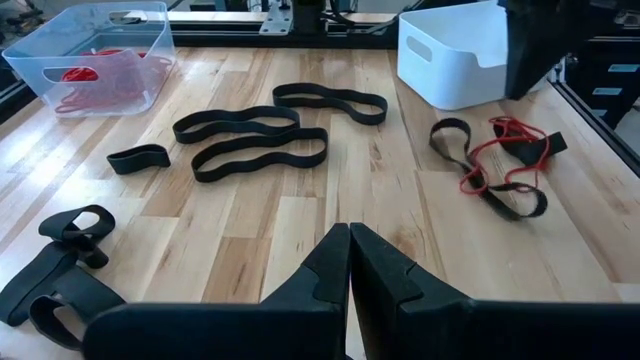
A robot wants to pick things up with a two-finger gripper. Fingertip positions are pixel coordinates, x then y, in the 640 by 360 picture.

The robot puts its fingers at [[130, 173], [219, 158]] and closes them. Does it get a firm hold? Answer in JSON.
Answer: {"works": false, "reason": "finger_hits_object"}

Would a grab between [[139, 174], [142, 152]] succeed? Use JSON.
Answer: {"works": true}

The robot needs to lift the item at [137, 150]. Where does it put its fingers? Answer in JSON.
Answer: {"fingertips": [[98, 169], [186, 157]]}

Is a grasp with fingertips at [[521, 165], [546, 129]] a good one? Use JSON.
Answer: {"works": true}

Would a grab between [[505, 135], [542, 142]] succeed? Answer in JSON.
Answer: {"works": false, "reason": "finger_hits_object"}

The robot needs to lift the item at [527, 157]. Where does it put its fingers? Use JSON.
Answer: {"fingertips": [[481, 136], [568, 156]]}

